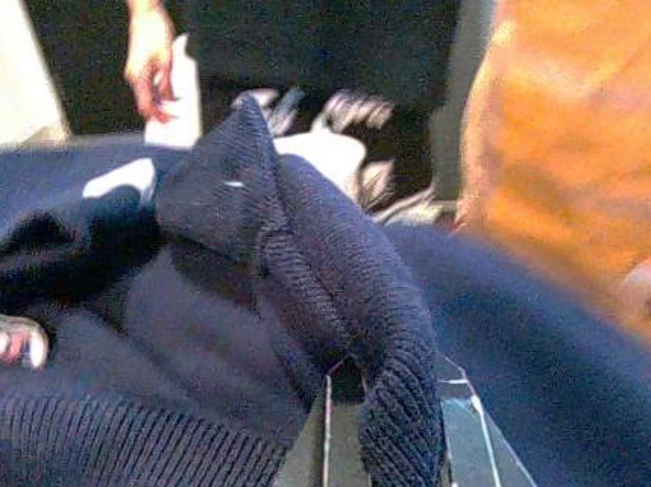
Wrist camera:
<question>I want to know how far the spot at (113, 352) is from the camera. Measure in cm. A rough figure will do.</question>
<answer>It's about 13 cm away.</answer>
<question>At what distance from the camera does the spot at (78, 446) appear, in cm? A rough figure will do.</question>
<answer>Looks like 10 cm.</answer>
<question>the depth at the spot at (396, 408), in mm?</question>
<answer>It's about 71 mm away.</answer>
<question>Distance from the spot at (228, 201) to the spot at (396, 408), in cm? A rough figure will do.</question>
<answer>7 cm or so.</answer>
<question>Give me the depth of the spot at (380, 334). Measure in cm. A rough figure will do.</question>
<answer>I'd say 8 cm.</answer>
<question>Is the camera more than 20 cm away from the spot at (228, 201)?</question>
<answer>nope</answer>
